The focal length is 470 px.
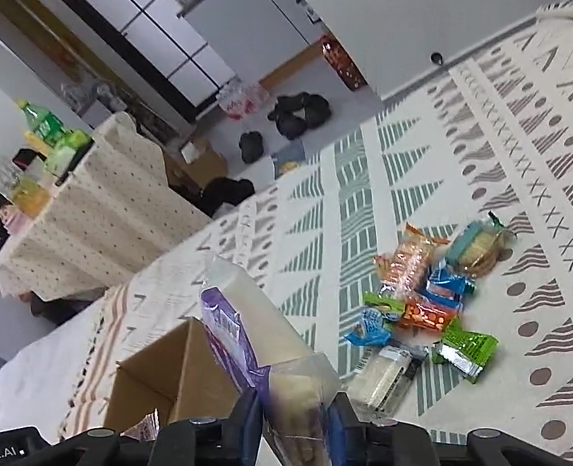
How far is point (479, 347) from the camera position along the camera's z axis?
0.329m

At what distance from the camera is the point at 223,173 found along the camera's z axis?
232.9cm

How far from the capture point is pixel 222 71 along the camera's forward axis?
129.82 inches

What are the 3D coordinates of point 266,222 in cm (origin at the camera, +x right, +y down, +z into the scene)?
(-3.2, -1.8, 75.9)

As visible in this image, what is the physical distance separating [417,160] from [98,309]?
0.781m

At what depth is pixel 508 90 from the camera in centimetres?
54.0

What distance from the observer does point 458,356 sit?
331 millimetres

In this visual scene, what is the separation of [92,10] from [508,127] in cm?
336.5

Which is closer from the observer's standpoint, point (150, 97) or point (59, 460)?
point (59, 460)

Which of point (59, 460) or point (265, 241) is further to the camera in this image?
point (265, 241)

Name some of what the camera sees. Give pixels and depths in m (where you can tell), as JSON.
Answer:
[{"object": "purple-and-clear bread packet", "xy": [265, 344]}, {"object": "dotted cloth", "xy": [94, 224], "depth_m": 1.077}]

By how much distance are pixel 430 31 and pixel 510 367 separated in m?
1.473

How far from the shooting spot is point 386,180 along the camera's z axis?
60.5cm

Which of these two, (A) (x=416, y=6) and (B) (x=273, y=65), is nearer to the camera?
(A) (x=416, y=6)

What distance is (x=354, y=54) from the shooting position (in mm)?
1618

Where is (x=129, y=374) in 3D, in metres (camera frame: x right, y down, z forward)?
(-0.196, 0.171, 0.542)

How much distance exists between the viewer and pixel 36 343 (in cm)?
122.2

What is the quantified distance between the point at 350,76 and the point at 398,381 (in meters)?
1.793
